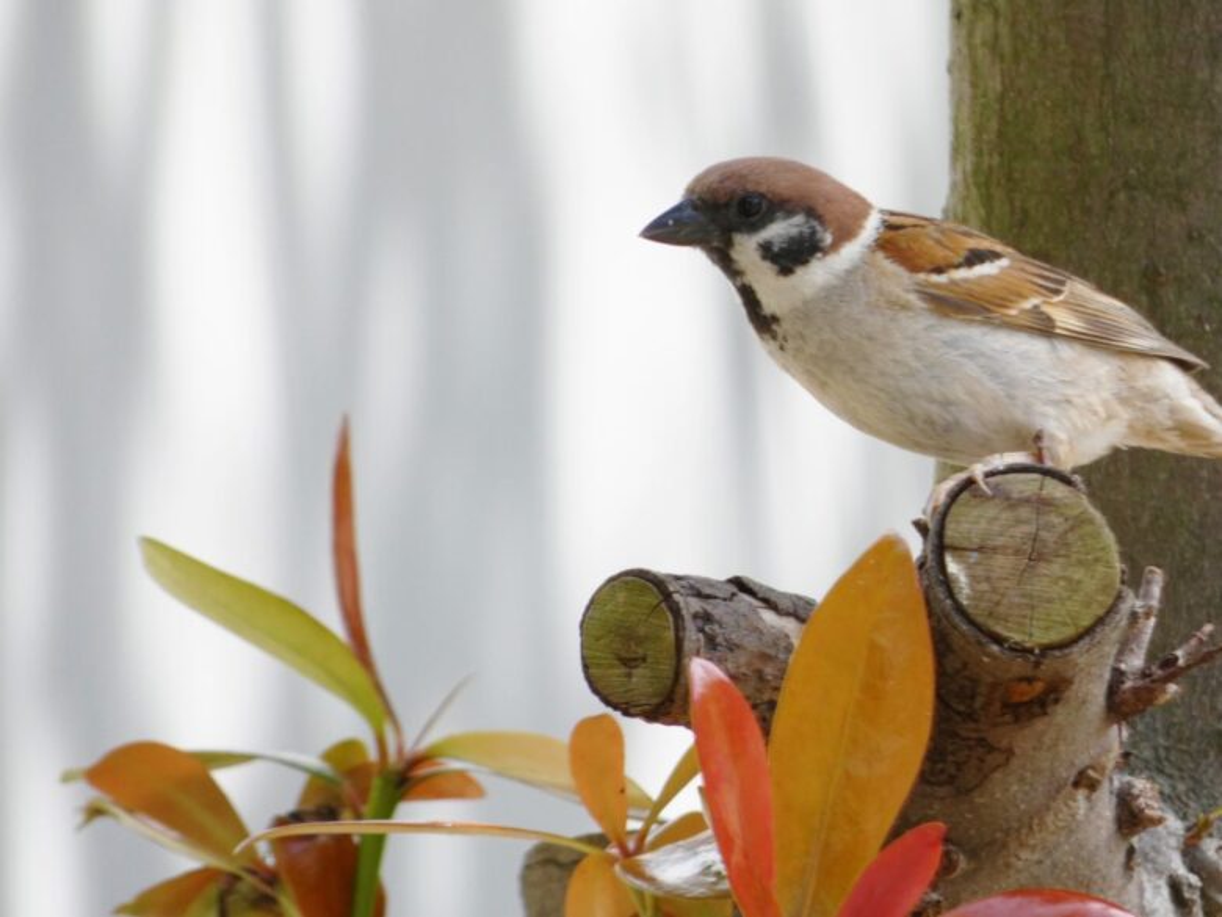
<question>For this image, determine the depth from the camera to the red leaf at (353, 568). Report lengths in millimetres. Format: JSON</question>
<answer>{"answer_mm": 429}</answer>
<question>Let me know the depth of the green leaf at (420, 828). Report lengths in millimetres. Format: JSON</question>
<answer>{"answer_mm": 347}</answer>
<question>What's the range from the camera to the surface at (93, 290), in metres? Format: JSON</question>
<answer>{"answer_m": 0.510}</answer>
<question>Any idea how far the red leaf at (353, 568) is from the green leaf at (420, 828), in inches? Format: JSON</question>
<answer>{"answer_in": 3.5}</answer>
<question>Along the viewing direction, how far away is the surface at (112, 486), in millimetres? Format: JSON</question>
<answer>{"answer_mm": 513}</answer>
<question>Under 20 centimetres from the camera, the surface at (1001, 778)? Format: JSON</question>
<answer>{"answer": false}</answer>
